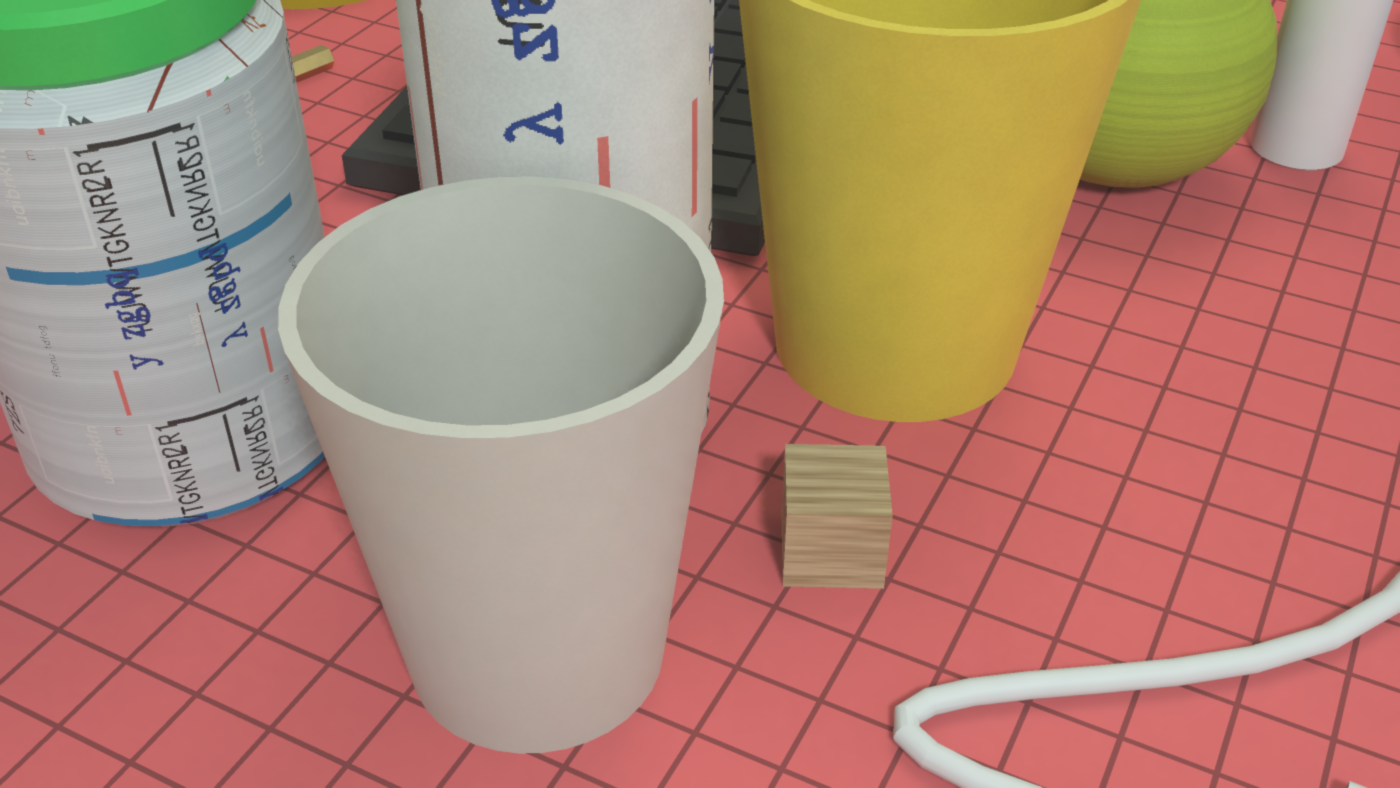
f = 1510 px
**Hey, which is nearer the camera, the cup seen at 526,514 or the block seen at 835,516?**
the cup

**how long is the cup seen at 526,514**
109 mm

**Check whether the width of the cup seen at 526,514 is under 100 mm. Answer yes or no.**
yes

**What's the grasp width for the block seen at 835,516?**
23 mm

